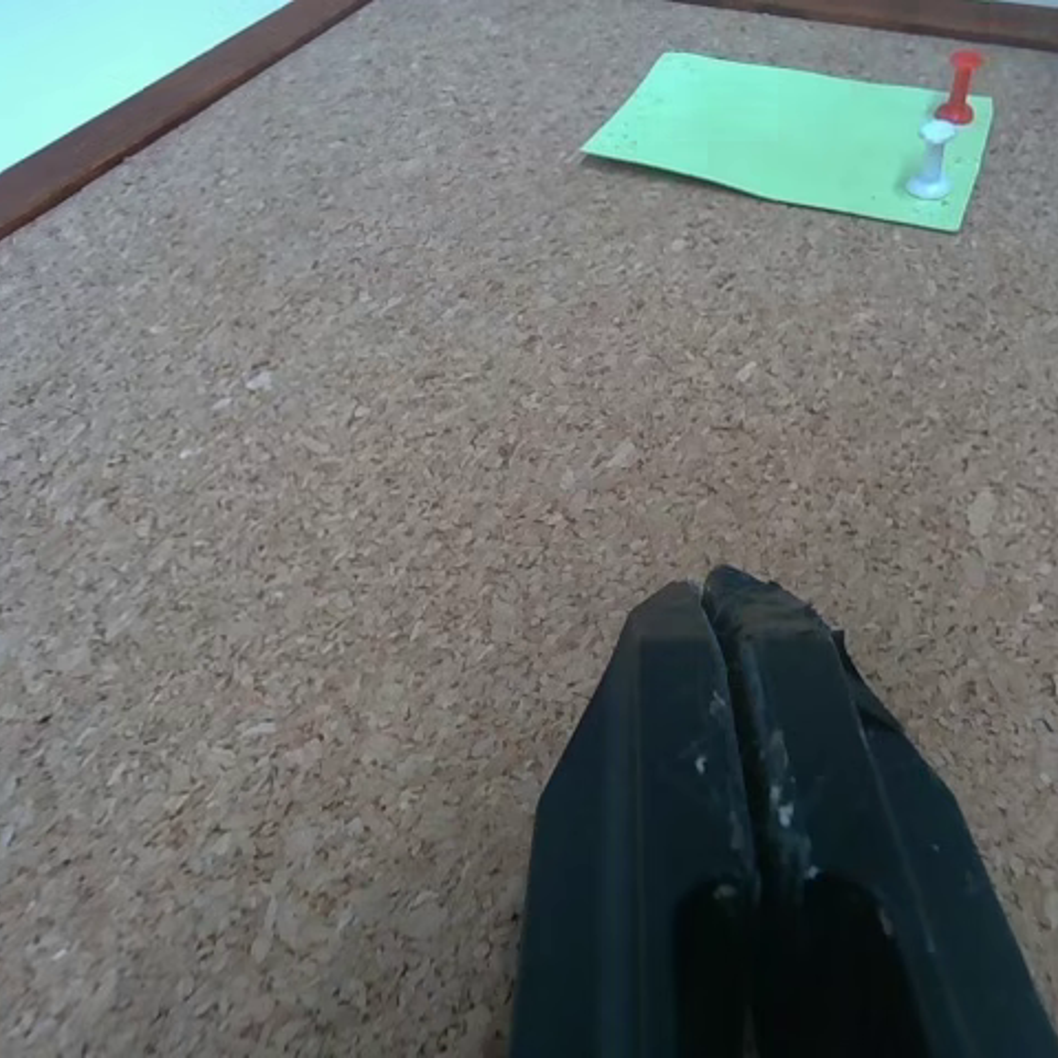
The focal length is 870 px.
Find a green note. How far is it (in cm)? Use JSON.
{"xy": [776, 133], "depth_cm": 17.6}
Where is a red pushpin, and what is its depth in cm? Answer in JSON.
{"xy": [953, 111], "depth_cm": 17.2}
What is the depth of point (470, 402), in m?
0.132
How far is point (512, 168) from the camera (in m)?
0.174
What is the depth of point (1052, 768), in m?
0.093
